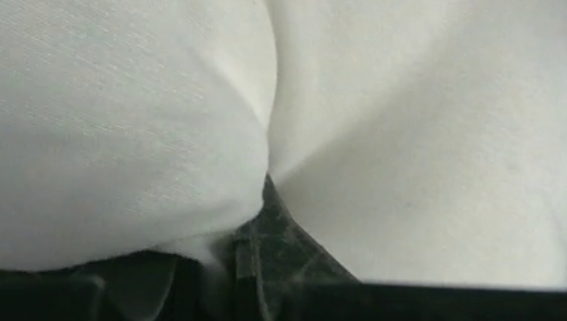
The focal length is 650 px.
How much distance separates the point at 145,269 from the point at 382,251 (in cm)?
8.4

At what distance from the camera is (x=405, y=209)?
0.159m

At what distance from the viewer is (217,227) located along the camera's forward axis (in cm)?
9.6

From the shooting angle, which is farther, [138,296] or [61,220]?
[61,220]

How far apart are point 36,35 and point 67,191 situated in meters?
0.024

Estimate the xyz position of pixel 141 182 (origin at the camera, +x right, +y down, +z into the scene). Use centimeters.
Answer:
(-2.1, 0.3, 9.5)

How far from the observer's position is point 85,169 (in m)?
0.093

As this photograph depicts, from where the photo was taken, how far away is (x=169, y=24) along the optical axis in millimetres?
100

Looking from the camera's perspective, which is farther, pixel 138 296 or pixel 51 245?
pixel 51 245

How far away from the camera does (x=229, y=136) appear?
0.334ft

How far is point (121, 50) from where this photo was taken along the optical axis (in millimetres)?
95

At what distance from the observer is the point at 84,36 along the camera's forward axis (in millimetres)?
93

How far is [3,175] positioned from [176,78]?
1.17 inches

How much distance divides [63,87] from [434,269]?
0.346 ft

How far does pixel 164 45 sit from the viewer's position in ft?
0.323

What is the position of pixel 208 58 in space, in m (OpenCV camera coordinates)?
(-0.012, -0.016, 0.103)

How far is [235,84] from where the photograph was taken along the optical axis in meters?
0.106

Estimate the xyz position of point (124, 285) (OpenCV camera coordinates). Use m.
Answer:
(-0.019, 0.015, 0.075)
